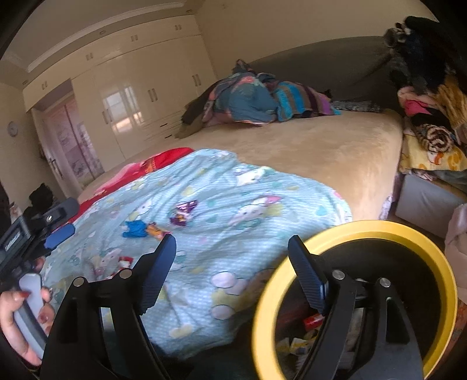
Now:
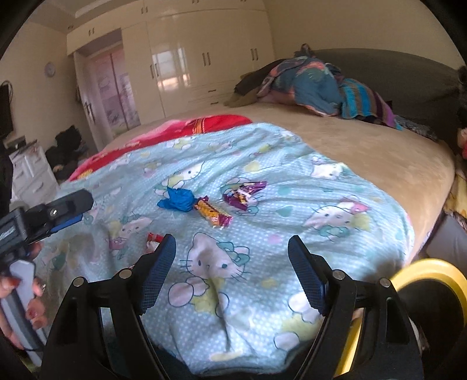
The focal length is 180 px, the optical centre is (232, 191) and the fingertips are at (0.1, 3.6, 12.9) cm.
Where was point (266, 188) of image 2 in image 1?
[198, 205]
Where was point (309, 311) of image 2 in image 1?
[234, 286]
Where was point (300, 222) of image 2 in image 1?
[223, 223]
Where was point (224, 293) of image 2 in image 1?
[166, 281]
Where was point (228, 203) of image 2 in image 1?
[173, 223]
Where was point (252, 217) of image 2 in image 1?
[188, 229]
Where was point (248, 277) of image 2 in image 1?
[184, 269]
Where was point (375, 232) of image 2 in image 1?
[288, 215]
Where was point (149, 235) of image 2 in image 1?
[119, 258]
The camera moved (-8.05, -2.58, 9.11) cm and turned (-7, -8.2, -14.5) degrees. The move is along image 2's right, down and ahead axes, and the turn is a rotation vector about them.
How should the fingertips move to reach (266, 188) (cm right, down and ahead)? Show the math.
Match in image 1: (198, 205)
Lens distortion: small
With the camera's turn undone = (198, 205) rotated by (7, 8.2, 14.5) degrees = (224, 178)
Disparity in x = 224 - 266 = -42 px
Pixels from centre = 224 - 232 = -8 px
Depth = (focal length · move right - pixels from centre · move ahead) / disparity = (180 · (-8.05) - (-8) · 9.11) / (-42) = (-1449 - (-72.88)) / (-42) = -1376.12 / (-42) = 32.8 cm
Right of the camera ≈ 6.3 cm
Down from the camera ≈ -0.7 cm
Offset = (right, down, depth) - fingertips = (6.3, -0.7, 32.8) - (0.1, 3.6, 12.9) = (6.2, -4.3, 19.9) cm
Between the fingers? no
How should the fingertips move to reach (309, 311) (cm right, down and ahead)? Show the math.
Match in image 1: (234, 286)
Lens distortion: too large to triangulate
Depth by eye ≈ 14.8 cm
Right of the camera ≈ 8.3 cm
Down from the camera ≈ 12.9 cm
Offset = (right, down, depth) - fingertips = (8.3, 12.9, 14.8) - (0.1, 3.6, 12.9) = (8.2, 9.3, 1.9) cm
Between the fingers? no
